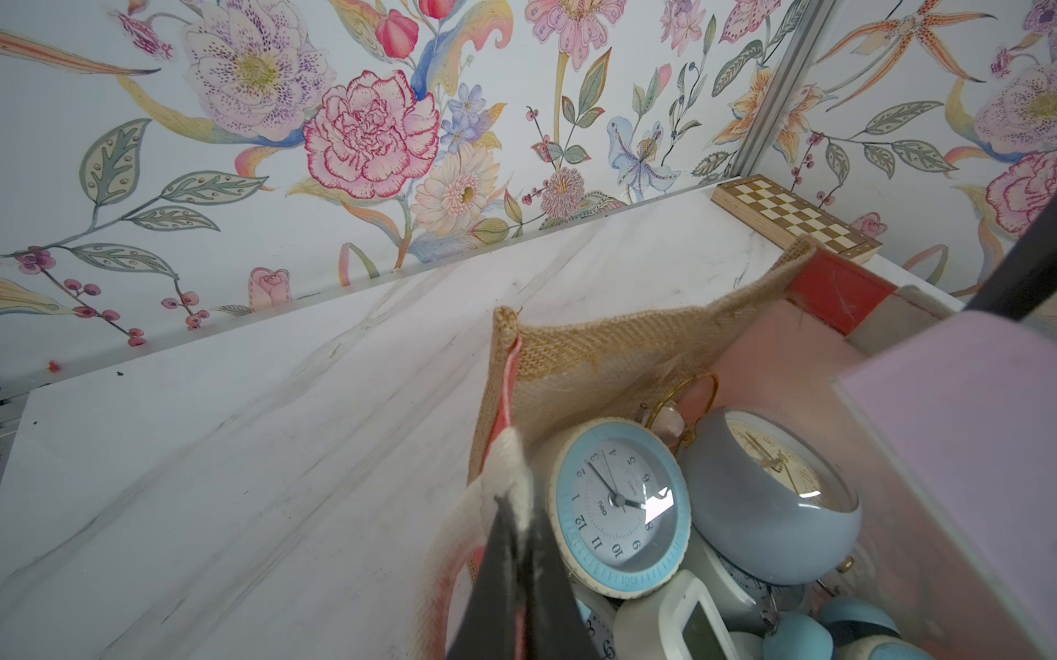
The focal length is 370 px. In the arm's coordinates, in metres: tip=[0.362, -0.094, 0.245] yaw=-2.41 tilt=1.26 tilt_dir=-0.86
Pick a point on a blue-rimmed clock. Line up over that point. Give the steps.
Blue-rimmed clock: at (618, 502)
Spot straight below the gripper: (524, 530)
Offset right in the picture ~ 0.054 m
Offset up in the picture ~ 0.043 m
Picture right, in the arm's axes = (cos(yaw), sin(yaw)) = (cos(-2.41), sin(-2.41)) = (-0.744, -0.668)
Picture up, in the arm's axes = (-sin(yaw), cos(yaw)) = (0.668, -0.744)
Move = offset right * picture right + offset up * picture up = 0.054 * (-0.744, -0.668) + 0.043 * (0.668, -0.744) = (-0.011, -0.068) m
Target = tip + move = (0.362, -0.094) + (-0.011, -0.068) = (0.351, -0.162) m
Length of the move = sqrt((-0.011)**2 + (-0.068)**2) = 0.069 m
Lined up to begin with (within 0.02 m)? 0.069 >= 0.02, so no
